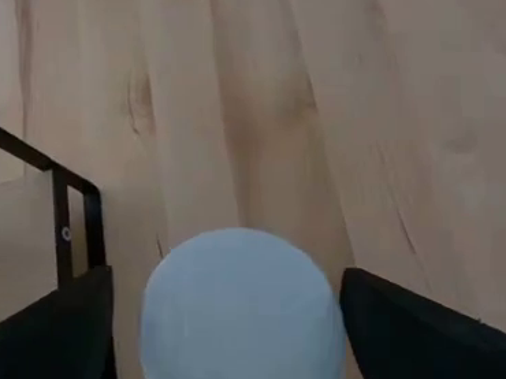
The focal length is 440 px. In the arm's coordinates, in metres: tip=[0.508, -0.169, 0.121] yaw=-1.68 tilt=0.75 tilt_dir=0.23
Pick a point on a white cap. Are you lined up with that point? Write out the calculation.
White cap: pixel (233, 334)
Where the gripper would land if it went straight down: (236, 292)
Gap right in the image: about -0.001 m
Gap up in the image: about -0.010 m
Image right, in the arm's axes = (cos(yaw), sin(yaw)) = (cos(-1.68), sin(-1.68)) = (-0.109, -0.994)
Image up, in the arm's axes = (-sin(yaw), cos(yaw)) = (0.994, -0.109)
Move = gap right * image right + gap up * image up = -0.001 * (-0.109, -0.994) + (-0.010) * (0.994, -0.109) = (-0.010, 0.002) m
Target = tip + move = (0.508, -0.169) + (-0.010, 0.002) = (0.498, -0.167) m
Distance to move = sqrt((-0.010)^2 + 0.002^2) = 0.010 m
Lined up (within 0.02 m)? 0.010 < 0.02, so yes
